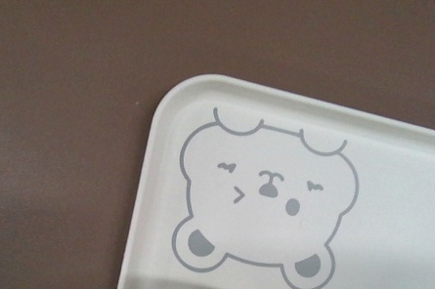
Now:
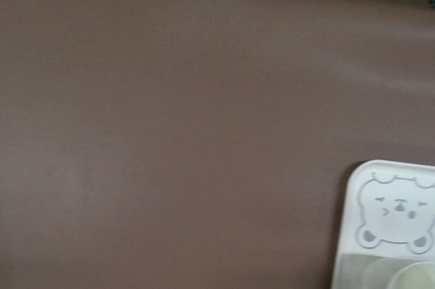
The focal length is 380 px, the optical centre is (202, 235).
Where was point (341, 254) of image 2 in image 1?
[132, 277]
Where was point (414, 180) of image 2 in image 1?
[301, 135]
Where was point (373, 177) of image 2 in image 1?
[215, 118]
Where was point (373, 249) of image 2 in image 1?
[209, 273]
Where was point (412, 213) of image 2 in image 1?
[292, 204]
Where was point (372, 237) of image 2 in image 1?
[208, 248]
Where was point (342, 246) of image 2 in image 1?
[135, 259]
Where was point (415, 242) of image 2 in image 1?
[298, 266]
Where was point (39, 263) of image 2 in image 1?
out of view
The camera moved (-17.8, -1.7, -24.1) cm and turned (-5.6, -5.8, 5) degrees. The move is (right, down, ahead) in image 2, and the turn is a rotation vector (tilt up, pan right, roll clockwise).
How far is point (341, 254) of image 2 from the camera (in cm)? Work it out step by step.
Match in image 1: (132, 277)
Lens distortion: small
Corrected for the turn = (132, 277) rotated by (5.6, 5.8, -5) degrees = (174, 244)
Parallax in x = 174 - 341 = -167 px
Pixels from centre = 174 - 202 = -28 px
Depth = (focal length · move right - pixels from centre · move ahead) / parallax = (380 · (-17.8) - (-28) · (-24.1)) / (-167) = (-6764 - 674.8) / (-167) = -7438.8 / (-167) = 44.5 cm
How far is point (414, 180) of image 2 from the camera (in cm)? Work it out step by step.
Match in image 1: (301, 135)
Lens distortion: small
Corrected for the turn = (301, 135) rotated by (5.6, 5.8, -5) degrees = (336, 80)
Parallax in y = 80 - 180 = -100 px
Pixels from centre = 80 - 235 = -155 px
Depth = (focal length · move down - pixels from centre · move ahead) / parallax = (380 · (-1.7) - (-155) · (-24.1)) / (-100) = (-646 - 3735.5) / (-100) = -4381.5 / (-100) = 43.8 cm
